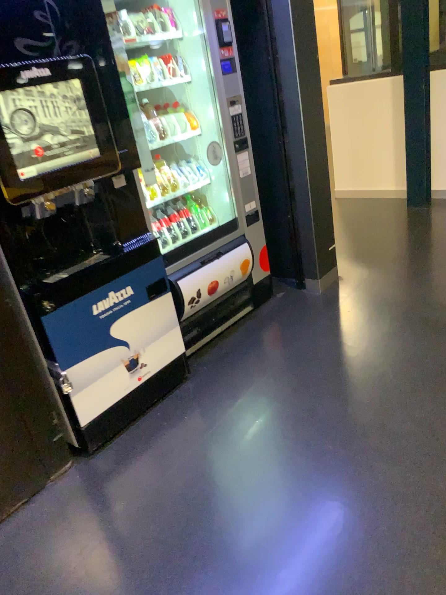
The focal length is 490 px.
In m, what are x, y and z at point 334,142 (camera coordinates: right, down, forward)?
(1.11, -1.46, 4.83)

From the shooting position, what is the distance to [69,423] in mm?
2004

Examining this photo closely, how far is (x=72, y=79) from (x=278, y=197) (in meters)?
1.68

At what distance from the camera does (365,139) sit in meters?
4.64

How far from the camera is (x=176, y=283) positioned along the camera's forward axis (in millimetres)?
2418

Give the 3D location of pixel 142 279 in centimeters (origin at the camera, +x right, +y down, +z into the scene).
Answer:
(-36, -5, 218)

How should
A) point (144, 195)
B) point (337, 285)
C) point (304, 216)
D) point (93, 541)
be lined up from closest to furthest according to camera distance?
point (93, 541) → point (144, 195) → point (304, 216) → point (337, 285)

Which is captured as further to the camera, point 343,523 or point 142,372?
point 142,372

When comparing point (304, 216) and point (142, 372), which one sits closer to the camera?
point (142, 372)

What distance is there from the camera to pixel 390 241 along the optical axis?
3.72m

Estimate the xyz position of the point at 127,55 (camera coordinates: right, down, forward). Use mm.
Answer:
(-445, -1111, 2324)

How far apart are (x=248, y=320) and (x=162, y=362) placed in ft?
2.66

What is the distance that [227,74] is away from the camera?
2641 mm

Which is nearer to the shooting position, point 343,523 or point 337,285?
point 343,523

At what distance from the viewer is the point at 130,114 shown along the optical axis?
2086 millimetres

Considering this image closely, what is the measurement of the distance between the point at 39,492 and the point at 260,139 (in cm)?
229

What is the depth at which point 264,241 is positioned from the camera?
3102 mm

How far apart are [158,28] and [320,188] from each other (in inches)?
49.5

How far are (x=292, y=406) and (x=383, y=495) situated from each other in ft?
1.92

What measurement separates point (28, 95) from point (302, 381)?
1638mm

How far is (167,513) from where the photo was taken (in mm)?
1749

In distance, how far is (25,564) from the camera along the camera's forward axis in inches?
65.2

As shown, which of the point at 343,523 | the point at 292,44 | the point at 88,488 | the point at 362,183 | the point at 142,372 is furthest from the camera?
the point at 362,183
